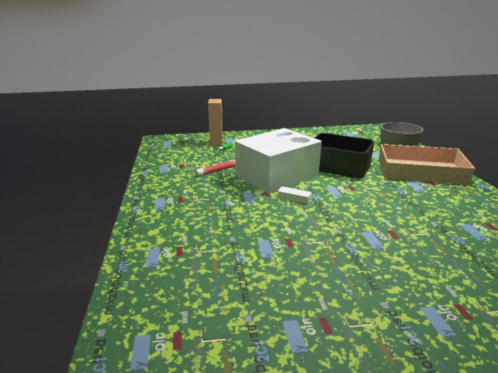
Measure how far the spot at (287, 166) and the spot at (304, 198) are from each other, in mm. 72mm
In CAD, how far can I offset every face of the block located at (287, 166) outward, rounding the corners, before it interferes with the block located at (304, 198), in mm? 12mm
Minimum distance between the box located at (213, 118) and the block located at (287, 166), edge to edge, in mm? 155mm
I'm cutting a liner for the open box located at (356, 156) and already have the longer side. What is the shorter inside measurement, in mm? 83mm
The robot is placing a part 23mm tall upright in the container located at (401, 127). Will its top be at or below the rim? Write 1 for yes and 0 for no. 1
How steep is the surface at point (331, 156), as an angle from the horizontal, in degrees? 90°
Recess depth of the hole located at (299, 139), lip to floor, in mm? 10mm
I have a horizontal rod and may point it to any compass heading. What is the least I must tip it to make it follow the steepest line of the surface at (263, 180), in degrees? 90°
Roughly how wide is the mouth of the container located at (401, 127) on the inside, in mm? 84mm
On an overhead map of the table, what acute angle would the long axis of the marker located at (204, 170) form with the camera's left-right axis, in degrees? 35°
